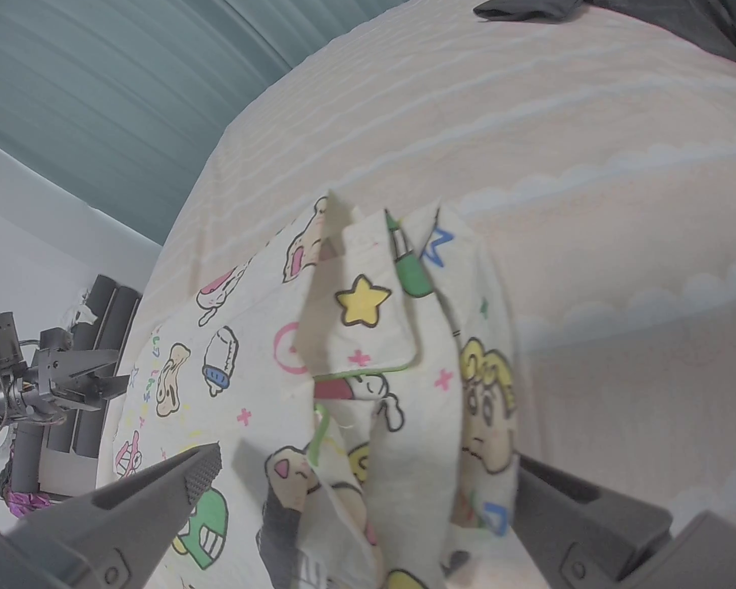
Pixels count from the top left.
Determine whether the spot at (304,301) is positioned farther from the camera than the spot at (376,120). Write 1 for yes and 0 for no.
0
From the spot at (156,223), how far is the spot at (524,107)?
226.2 cm
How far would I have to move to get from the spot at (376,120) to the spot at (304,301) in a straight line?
23.7 cm
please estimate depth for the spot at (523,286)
10.7 cm
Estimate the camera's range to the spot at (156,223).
157.6 cm
